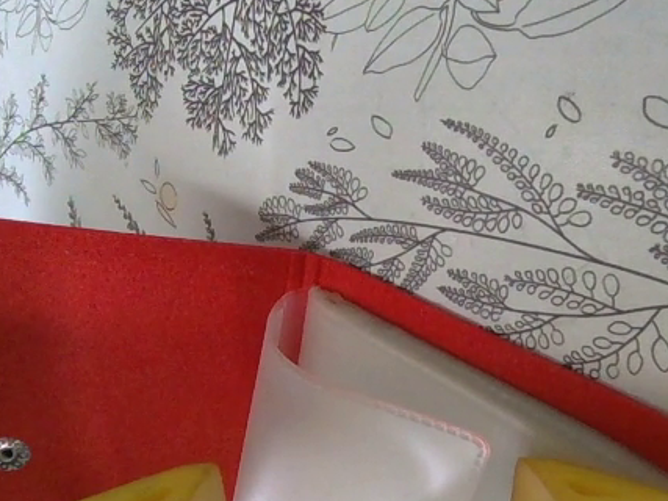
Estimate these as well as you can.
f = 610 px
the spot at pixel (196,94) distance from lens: 147 mm
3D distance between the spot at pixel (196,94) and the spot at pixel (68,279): 53 mm
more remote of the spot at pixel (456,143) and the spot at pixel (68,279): the spot at pixel (68,279)
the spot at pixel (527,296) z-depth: 96 mm
